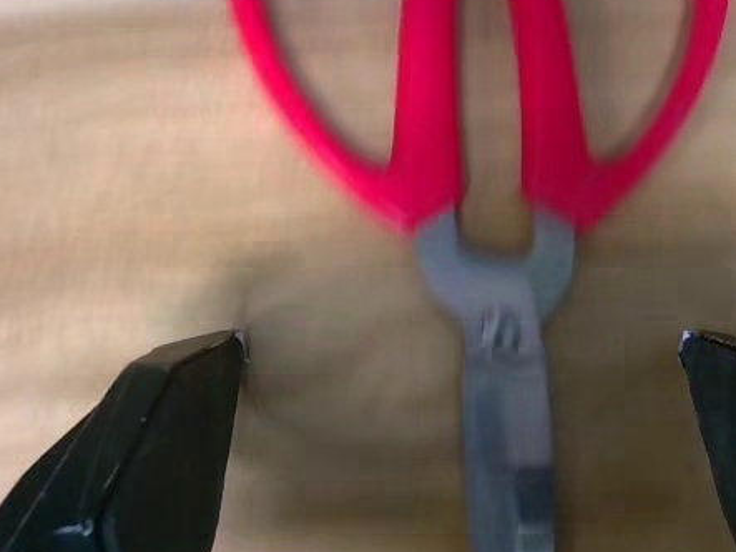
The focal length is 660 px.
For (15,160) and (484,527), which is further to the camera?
(15,160)

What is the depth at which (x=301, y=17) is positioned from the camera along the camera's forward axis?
121mm

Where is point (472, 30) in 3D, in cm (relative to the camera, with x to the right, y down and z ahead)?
(1.9, -4.4, 11.8)

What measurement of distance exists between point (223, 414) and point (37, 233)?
0.168ft

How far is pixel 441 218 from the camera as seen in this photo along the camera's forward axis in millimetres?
108

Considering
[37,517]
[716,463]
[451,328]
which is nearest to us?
[37,517]

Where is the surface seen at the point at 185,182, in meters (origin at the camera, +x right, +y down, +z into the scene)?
(-0.031, -0.016, 0.115)

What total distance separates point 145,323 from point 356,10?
0.067 metres

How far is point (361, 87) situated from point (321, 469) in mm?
66

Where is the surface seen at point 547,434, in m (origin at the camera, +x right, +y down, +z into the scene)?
(0.027, 0.024, 0.096)

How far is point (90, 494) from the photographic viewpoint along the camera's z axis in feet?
0.209

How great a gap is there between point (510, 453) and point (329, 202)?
0.166 ft

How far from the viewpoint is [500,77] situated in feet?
0.380

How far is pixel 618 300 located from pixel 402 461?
0.143ft

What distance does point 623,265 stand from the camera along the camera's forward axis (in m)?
0.106

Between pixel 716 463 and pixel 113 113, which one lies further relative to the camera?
pixel 113 113

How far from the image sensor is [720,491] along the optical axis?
0.085 m

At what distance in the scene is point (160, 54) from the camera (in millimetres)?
121

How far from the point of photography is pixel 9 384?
0.366ft

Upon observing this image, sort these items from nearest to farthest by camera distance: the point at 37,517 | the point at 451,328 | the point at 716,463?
the point at 37,517 < the point at 716,463 < the point at 451,328

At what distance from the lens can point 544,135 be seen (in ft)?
0.356

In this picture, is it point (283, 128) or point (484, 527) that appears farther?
point (283, 128)

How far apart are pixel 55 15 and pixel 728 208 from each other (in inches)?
4.93
